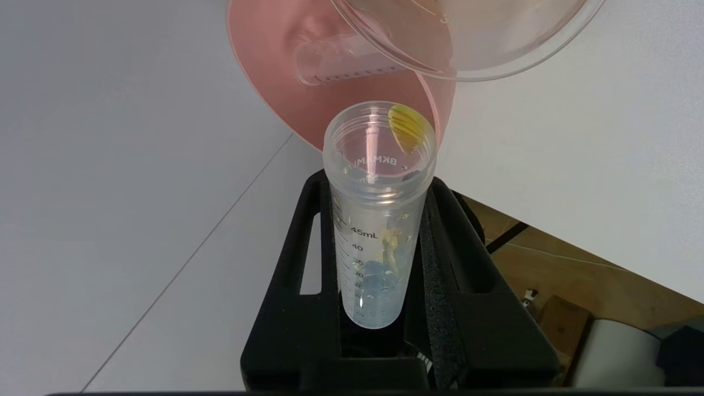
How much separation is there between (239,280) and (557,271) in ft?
5.292

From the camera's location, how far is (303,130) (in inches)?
11.29

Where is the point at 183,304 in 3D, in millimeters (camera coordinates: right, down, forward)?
(-185, 117, 397)

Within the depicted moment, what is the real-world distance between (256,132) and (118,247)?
0.170 m

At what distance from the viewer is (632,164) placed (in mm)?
235

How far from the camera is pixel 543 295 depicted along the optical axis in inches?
74.20

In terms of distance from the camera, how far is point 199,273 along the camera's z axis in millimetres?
402

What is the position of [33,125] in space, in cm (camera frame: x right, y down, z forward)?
(-19.4, -4.4, 21.6)

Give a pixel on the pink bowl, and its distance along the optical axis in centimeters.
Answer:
(263, 55), 25.4 centimeters

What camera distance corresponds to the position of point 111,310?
32.5 cm

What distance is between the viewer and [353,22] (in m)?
0.118

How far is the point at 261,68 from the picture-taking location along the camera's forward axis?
0.851 feet

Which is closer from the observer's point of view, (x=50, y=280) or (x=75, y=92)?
(x=75, y=92)

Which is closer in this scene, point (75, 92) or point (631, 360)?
point (75, 92)

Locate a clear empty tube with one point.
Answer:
(341, 64)

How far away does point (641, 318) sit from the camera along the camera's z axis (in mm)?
1613

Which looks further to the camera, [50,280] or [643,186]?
[50,280]

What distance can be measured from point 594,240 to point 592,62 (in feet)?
0.607

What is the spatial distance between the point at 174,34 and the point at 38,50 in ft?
0.288
